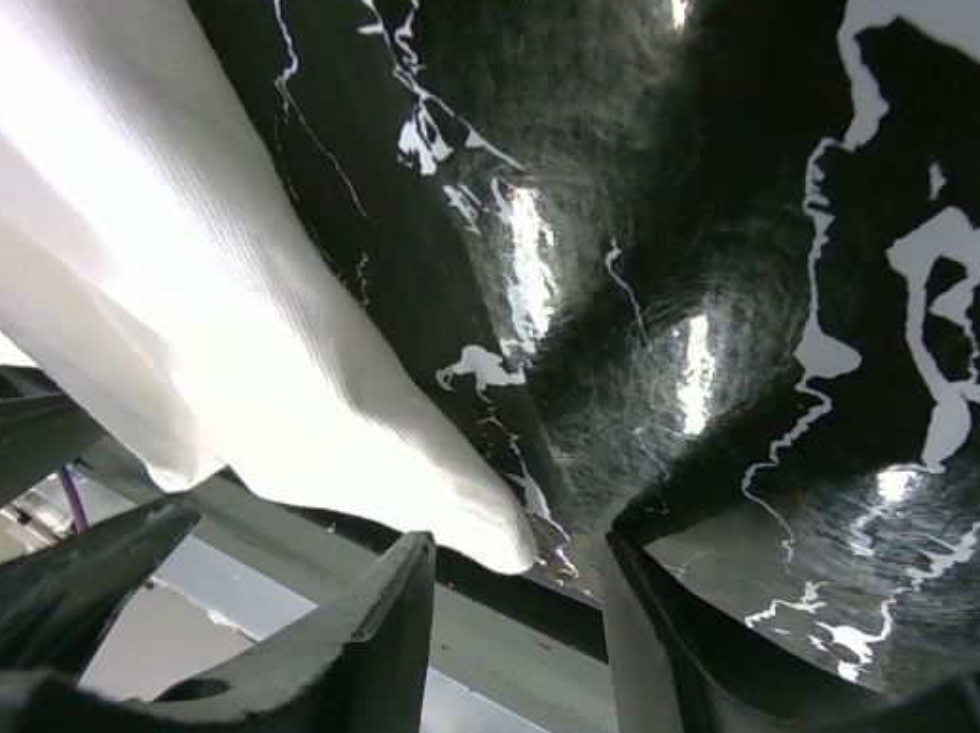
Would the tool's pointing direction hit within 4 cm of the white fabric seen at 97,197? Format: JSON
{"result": false}
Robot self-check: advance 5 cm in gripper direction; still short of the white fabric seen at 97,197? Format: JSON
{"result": false}
